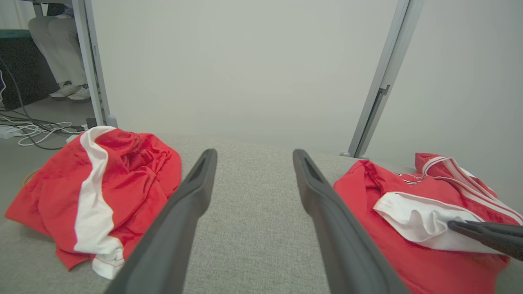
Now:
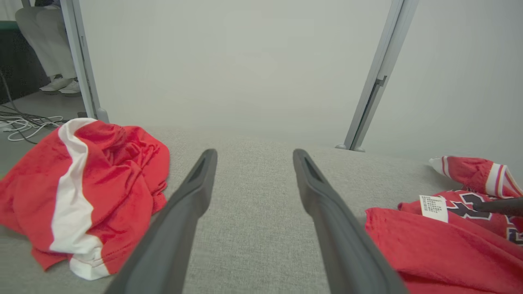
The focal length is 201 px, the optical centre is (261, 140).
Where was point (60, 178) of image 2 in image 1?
[82, 182]
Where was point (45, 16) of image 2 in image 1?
[57, 25]
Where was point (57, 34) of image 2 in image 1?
[68, 42]
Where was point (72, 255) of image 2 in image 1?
[94, 256]
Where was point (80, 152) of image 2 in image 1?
[100, 158]
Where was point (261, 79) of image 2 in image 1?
[267, 88]
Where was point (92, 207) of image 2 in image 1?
[112, 211]
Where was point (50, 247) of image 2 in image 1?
[75, 248]
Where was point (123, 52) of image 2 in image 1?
[133, 61]
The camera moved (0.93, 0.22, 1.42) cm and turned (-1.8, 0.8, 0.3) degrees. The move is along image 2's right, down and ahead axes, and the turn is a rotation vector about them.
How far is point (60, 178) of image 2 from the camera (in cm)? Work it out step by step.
In image 1: (82, 182)
Lens distortion: too large to triangulate
Estimated depth ≈ 20.7 cm
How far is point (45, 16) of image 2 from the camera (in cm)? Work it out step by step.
In image 1: (57, 25)
Lens distortion: too large to triangulate
Estimated depth ≈ 112.3 cm
